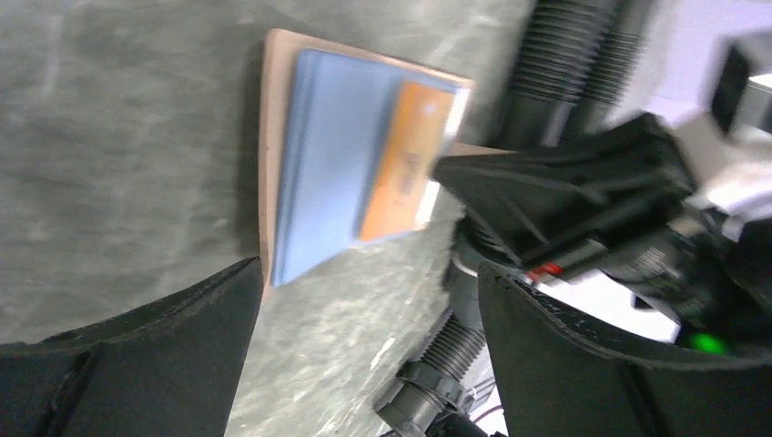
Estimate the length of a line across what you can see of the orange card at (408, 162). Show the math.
Physical size: about 8.8 cm
Endpoints: (389, 234), (430, 86)
Size in the image = sqrt((430 - 389)^2 + (234 - 86)^2) = 154 px
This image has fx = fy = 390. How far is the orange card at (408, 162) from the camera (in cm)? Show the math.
Depth = focal length * physical size / size in the image = 390 * 8.8 / 154 = 22.3 cm
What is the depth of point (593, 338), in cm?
7.6
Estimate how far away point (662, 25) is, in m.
0.58
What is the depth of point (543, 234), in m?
0.23
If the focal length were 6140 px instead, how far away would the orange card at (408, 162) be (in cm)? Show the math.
Depth = focal length * physical size / size in the image = 6140 * 8.8 / 154 = 350.9 cm
